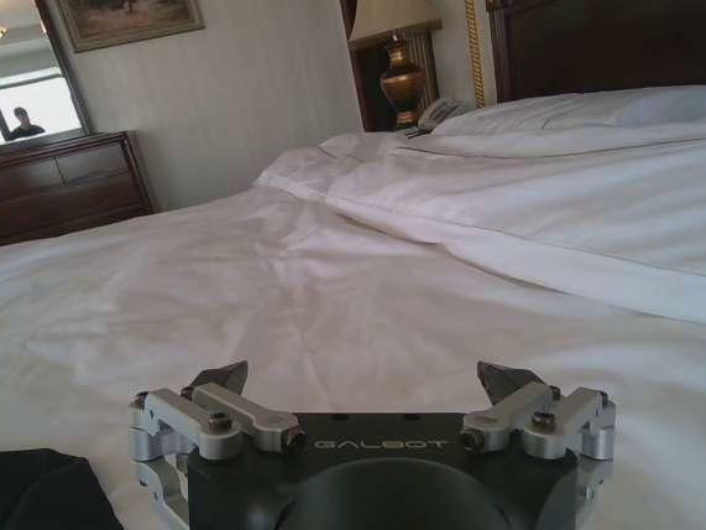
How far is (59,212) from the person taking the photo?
2625 mm

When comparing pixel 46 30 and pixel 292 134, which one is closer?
pixel 46 30

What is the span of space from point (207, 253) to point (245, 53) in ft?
9.006

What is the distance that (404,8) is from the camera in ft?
6.626

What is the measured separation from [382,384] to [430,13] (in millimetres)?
2067

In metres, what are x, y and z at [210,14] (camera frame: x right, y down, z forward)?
(-0.906, -1.597, 3.023)

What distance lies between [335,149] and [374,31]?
2.817 ft

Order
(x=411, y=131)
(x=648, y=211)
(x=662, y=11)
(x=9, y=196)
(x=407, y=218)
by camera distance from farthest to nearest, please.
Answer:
(x=9, y=196) > (x=411, y=131) > (x=662, y=11) > (x=407, y=218) > (x=648, y=211)

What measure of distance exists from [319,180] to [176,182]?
2.390m

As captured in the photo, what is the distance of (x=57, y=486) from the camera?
33.8cm

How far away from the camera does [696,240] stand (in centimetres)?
36.9

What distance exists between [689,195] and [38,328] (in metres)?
0.769

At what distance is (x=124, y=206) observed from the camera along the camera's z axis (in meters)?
2.731

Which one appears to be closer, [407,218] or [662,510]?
[662,510]

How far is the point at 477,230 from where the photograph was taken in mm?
561

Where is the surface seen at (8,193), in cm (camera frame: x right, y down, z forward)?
(-185.1, -38.2, 252.3)

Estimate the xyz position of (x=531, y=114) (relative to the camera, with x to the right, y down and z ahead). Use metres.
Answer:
(0.480, -0.406, 1.309)

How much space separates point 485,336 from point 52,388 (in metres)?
0.450

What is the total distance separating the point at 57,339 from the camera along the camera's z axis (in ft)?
1.995

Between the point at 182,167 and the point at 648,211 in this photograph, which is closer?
the point at 648,211

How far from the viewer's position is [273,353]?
489mm

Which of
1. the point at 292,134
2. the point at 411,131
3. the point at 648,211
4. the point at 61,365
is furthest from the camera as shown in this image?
the point at 292,134

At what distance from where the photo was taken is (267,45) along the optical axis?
3.184 metres
